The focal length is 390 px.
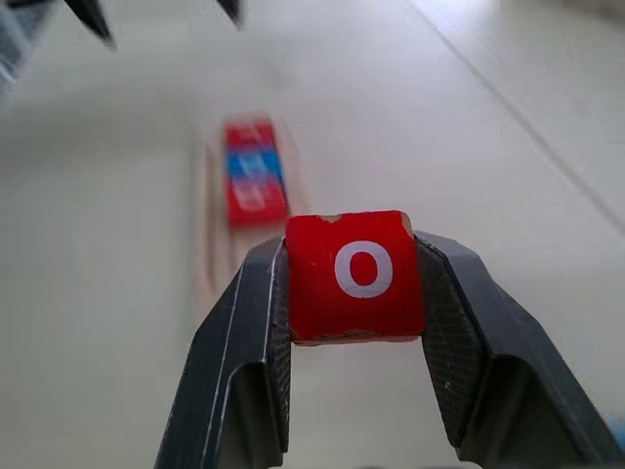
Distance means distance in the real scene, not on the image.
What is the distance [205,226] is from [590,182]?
238 millimetres

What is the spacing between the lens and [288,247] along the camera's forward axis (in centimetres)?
9.5

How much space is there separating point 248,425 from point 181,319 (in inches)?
5.20

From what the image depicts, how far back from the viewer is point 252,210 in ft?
0.686

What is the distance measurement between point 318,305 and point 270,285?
19 millimetres

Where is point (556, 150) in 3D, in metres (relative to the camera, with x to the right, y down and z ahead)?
(0.169, -0.056, 0.260)

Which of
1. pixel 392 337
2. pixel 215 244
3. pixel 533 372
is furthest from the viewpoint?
pixel 215 244

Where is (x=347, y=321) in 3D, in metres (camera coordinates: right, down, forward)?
(0.009, 0.020, 0.088)

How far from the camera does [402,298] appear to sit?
0.088 m

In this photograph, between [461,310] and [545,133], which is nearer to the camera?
[461,310]

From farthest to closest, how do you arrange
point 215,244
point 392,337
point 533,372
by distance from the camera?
point 215,244 → point 392,337 → point 533,372

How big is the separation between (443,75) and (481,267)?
304 mm

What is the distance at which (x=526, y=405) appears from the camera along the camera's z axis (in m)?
0.057

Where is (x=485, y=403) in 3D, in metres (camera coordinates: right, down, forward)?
(0.029, 0.027, 0.061)

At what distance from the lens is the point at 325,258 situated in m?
0.093

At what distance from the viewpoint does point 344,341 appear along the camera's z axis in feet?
0.293

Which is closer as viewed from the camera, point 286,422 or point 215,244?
point 286,422

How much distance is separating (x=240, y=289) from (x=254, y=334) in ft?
0.040

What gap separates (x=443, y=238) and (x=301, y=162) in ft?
0.586

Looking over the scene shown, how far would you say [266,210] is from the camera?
0.683ft

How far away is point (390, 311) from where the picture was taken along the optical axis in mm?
87

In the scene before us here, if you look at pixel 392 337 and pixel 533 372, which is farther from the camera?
pixel 392 337

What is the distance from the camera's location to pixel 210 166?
0.841ft
